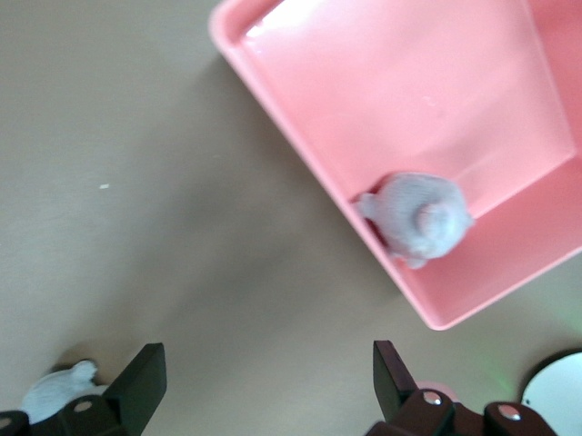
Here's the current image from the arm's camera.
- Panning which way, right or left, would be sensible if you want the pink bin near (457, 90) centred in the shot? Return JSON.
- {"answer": "right"}
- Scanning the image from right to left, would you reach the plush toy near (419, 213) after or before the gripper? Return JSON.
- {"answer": "before"}
